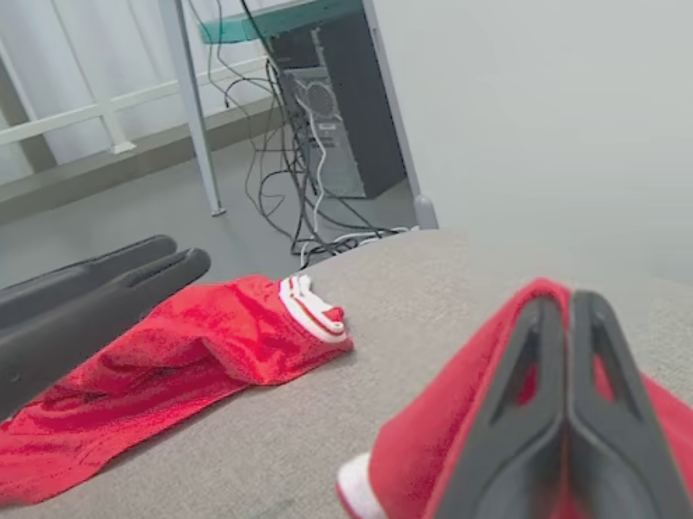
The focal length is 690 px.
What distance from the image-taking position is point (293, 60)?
1.634 meters

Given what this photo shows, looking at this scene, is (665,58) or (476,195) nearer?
(665,58)

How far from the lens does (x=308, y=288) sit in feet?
2.039

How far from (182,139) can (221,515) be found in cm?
234.8

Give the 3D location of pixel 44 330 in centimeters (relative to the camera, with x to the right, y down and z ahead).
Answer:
(-11.3, 2.8, 31.1)

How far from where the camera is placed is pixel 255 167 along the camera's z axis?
2.372 metres

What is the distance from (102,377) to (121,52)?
93.07 inches

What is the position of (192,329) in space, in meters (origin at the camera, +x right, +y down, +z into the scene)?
(-0.091, 0.043, 0.472)

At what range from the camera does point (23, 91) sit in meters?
2.557

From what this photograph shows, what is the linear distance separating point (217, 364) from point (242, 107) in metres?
2.275

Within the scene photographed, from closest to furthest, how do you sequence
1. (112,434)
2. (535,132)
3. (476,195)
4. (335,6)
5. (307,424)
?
(307,424), (112,434), (535,132), (476,195), (335,6)

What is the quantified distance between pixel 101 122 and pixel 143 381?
2.312 metres

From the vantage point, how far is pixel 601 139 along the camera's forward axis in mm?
774

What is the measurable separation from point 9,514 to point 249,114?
2.265m

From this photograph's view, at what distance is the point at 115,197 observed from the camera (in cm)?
253.2

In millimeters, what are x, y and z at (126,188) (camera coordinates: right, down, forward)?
(-701, -240, 2590)

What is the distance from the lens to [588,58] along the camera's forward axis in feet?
2.436

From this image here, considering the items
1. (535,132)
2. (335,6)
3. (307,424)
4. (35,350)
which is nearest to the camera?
(35,350)

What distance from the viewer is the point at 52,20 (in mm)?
2539

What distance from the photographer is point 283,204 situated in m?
2.031

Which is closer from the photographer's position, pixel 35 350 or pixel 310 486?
pixel 35 350

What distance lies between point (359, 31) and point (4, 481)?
152.1cm
